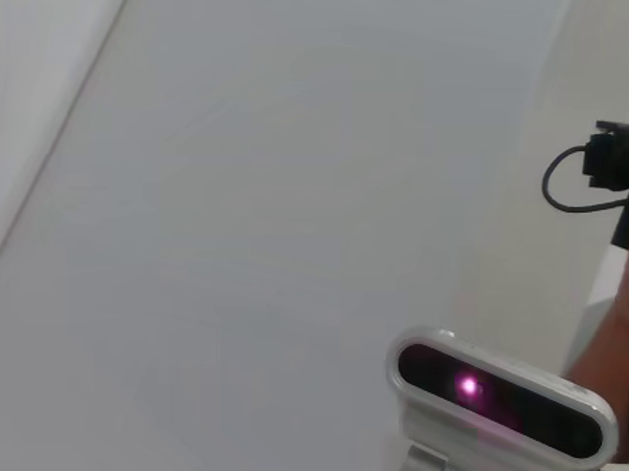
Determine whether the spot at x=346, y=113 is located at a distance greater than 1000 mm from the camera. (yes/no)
no
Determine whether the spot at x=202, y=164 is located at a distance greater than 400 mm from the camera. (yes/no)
yes
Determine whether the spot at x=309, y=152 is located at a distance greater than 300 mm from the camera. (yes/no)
yes
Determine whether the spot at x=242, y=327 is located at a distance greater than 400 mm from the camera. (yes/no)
yes
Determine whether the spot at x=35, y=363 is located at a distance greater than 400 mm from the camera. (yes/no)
yes
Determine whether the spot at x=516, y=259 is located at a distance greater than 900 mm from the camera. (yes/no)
yes
